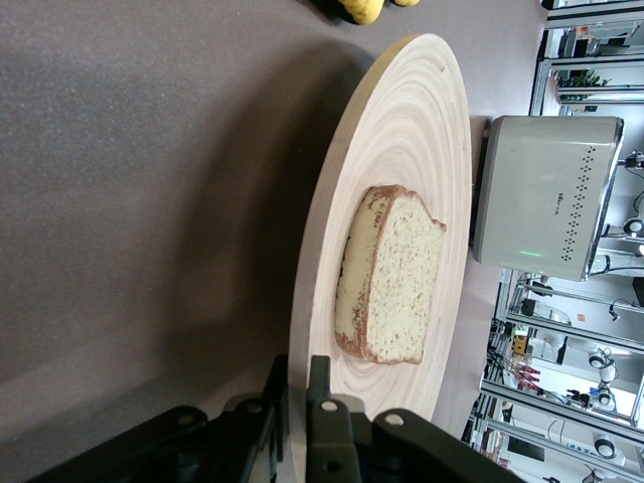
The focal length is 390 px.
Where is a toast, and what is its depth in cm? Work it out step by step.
Position in the image: (398, 278)
Edges: (371, 362), (404, 187)
Span in the image = sqrt((404 - 371)^2 + (362 - 187)^2) = 178 px
Real span ≈ 9.9 cm
Distance = focal length * real span / span in the image = 390 * 9.9 / 178 = 21.7 cm
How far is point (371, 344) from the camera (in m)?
0.21
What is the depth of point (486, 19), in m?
0.50
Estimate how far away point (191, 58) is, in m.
0.13
